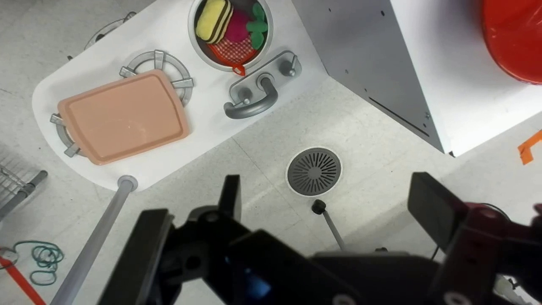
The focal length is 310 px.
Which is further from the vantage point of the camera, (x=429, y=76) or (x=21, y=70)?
(x=21, y=70)

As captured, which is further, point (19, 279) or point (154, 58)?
point (19, 279)

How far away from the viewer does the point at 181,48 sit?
0.603 metres

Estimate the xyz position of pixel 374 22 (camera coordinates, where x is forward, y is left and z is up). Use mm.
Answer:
(301, -101, 126)

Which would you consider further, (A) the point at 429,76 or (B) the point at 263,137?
(B) the point at 263,137

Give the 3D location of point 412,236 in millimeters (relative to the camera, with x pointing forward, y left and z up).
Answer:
(1435, -658, -389)

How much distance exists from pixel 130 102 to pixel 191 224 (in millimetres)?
567

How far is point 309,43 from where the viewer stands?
630 mm

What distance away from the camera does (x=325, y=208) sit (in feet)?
4.293

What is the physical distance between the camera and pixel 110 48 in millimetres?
592

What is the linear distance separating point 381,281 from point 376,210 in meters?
1.353

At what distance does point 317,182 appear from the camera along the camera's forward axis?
125.9 centimetres

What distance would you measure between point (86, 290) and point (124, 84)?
1252mm

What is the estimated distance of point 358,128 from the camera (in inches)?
46.68

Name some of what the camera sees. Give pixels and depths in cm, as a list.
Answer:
- yellow striped plush (212, 20): 58.5 cm
- pink tray (123, 116): 62.0 cm
- round sink (190, 25): 58.9 cm
- red checked cloth (235, 51): 63.3 cm
- grey faucet (269, 90): 56.2 cm
- round floor drain (314, 171): 123.8 cm

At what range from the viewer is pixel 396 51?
11.59 inches

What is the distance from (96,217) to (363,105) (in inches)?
45.14

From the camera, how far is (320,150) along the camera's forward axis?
1204 millimetres
